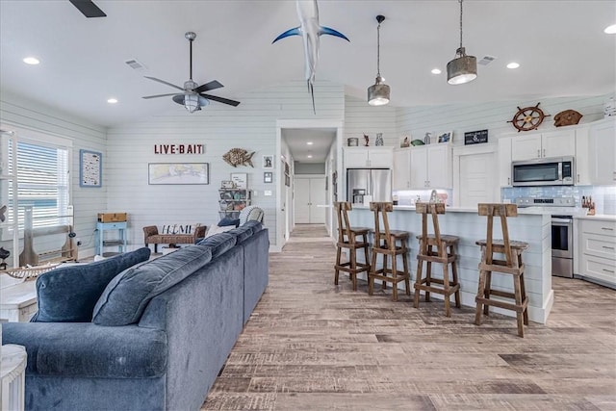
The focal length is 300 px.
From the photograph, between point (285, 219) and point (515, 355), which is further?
point (285, 219)

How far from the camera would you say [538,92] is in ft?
16.1

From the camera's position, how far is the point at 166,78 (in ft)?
15.7

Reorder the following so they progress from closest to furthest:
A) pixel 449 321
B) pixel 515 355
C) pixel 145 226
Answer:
pixel 515 355, pixel 449 321, pixel 145 226

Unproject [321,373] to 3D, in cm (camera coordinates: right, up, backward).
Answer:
(9, -107, -194)

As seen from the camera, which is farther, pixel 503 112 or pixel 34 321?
pixel 503 112

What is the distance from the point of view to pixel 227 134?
6.17 m

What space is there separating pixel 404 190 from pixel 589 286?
10.2 feet

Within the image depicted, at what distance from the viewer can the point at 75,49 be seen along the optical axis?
3656 mm

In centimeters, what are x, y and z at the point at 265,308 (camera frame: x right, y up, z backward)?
(-43, -103, -304)

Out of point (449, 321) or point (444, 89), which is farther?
point (444, 89)

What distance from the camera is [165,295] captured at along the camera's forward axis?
128 cm

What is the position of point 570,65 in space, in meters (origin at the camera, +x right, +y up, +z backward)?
(3.54, 1.88, -4.11)

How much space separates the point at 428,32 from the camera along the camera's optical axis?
390cm

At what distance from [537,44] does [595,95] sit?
1787 mm

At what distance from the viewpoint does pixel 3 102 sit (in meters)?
4.09

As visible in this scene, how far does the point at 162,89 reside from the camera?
16.8 ft

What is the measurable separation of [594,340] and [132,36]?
5446 mm

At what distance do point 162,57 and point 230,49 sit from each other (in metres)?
0.95

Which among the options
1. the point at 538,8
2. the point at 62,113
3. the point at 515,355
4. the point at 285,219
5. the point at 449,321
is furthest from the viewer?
the point at 285,219

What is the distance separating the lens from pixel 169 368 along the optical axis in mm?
1203

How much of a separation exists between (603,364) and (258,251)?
276 centimetres

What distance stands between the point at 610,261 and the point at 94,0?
6.45 m
